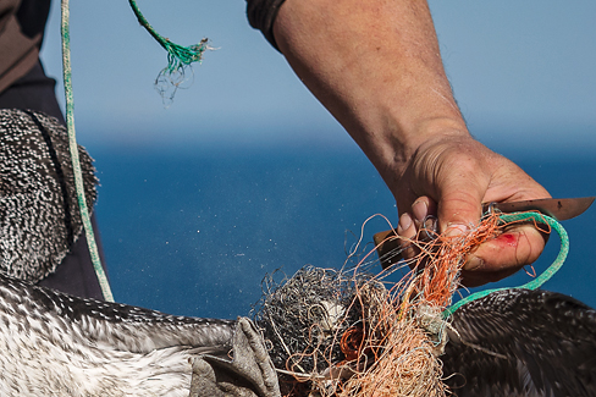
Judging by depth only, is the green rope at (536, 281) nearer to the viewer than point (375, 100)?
yes
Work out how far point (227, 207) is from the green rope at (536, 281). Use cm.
around 30.7 centimeters
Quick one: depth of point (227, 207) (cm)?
around 115.0 centimeters
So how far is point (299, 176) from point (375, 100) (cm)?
around 9.5 centimeters
